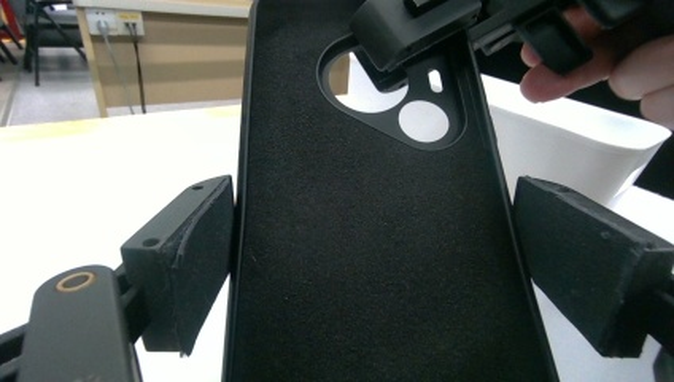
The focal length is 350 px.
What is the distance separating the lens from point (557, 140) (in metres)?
0.230

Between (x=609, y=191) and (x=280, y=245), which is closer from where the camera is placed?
(x=280, y=245)

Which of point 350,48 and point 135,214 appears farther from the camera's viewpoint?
point 135,214

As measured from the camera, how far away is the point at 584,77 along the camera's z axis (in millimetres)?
152

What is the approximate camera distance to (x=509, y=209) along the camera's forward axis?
0.298 feet

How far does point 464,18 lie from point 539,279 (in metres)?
0.084

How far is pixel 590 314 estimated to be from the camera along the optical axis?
0.224 feet

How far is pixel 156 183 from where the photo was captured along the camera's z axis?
292 mm

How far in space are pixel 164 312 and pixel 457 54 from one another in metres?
0.115

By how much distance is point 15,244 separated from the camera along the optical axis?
21.4 cm

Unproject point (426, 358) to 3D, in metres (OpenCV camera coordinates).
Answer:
(0.020, 0.037, 0.075)

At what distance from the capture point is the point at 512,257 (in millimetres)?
85

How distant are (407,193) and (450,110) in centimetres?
3.3

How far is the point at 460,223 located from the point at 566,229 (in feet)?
0.077

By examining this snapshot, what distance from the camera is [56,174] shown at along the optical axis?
0.943 feet

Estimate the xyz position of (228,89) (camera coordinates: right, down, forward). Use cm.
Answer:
(-50.4, -46.7, 158.9)

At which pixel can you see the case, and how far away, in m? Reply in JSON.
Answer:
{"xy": [358, 263], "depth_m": 0.085}

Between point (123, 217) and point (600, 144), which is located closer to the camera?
point (600, 144)
